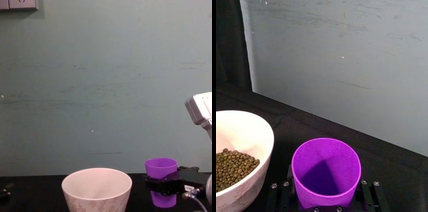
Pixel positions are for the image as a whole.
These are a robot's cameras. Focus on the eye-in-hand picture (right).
Which of the cup at (326, 172) or the point at (251, 164) is the shorter distance from the camera?
The cup at (326, 172).
In the actual world, the point at (249, 171) is how far from the cup at (326, 172)? Give it in centimetres.
~12.4 cm.
Depth of the point at (304, 74) from the viewer? Give it in centimetres.
~72.5 cm.
The point at (260, 85) is how far from the point at (396, 119)? Give it in centimetres.
~65.0 cm.
Could you estimate how far the point at (381, 42) is from the camera? Give it in centimetres.
~54.4 cm.
